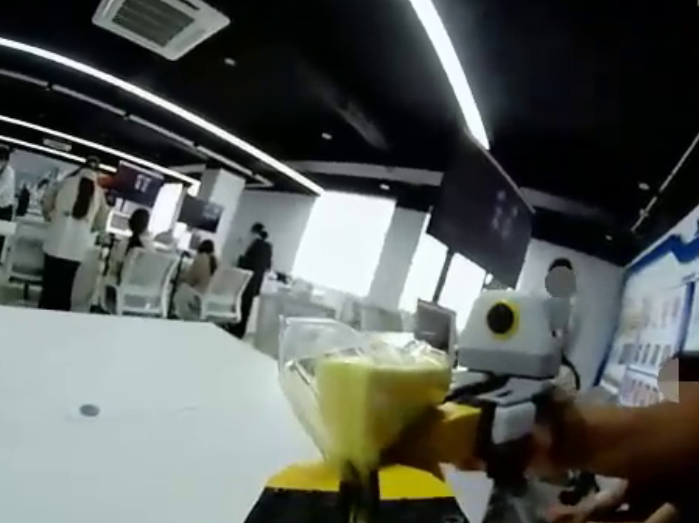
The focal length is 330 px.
Q1. Is it the point at (388, 508) or the point at (340, 245) that's farther from the camera?
A1. the point at (340, 245)

Q2. What is the distance between the camera and the point at (273, 143)?
A2. 14.2 ft

Q3. Determine the distance from the point at (119, 341) to the point at (340, 245).
A3. 14.6 ft

Q4. Which is further off, the point at (282, 187) or the point at (119, 341)?
A4. the point at (282, 187)

